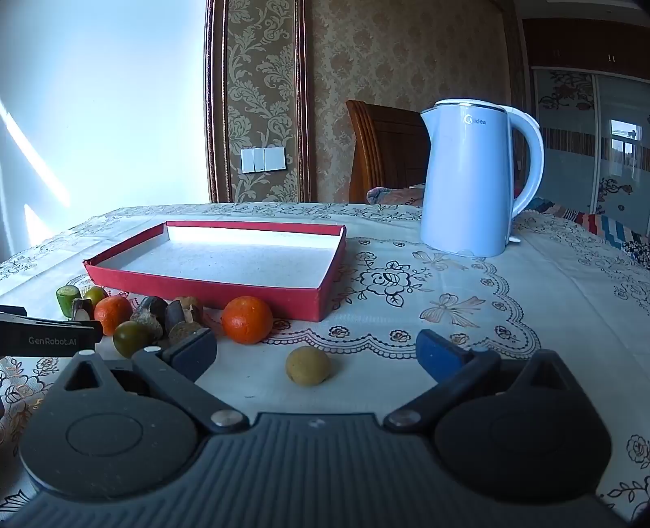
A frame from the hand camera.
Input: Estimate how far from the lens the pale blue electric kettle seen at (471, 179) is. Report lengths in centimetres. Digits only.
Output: 38.5
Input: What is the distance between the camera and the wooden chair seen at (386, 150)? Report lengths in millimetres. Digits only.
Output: 1302
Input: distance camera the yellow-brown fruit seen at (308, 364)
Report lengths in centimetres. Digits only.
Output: 19.2
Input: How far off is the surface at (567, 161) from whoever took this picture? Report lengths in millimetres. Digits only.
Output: 2343
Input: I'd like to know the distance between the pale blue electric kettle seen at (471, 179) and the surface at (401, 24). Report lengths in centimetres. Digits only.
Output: 151.6
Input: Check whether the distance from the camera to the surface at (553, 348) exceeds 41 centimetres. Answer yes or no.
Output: no
